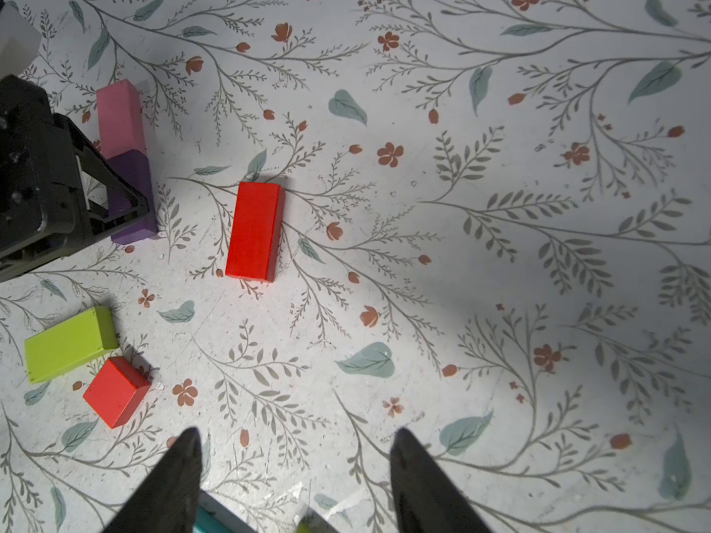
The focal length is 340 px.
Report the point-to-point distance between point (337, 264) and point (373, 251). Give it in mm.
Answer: 24 mm
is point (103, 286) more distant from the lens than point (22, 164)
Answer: yes
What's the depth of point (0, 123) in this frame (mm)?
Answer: 109 mm
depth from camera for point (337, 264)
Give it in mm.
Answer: 222 mm
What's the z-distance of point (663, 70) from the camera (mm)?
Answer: 235 mm
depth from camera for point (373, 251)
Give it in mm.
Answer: 223 mm
